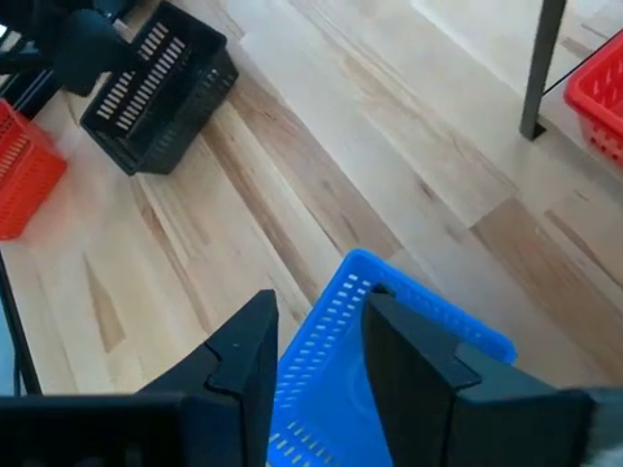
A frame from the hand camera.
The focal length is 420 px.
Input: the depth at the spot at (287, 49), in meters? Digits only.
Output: 0.411
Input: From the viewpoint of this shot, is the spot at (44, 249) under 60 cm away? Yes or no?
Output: yes
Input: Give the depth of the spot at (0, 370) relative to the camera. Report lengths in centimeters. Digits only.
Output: 171.8
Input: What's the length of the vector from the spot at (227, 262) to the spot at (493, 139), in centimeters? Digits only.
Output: 24.3
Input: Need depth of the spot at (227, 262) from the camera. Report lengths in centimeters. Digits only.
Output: 38.8
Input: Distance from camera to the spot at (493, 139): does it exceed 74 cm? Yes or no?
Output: no
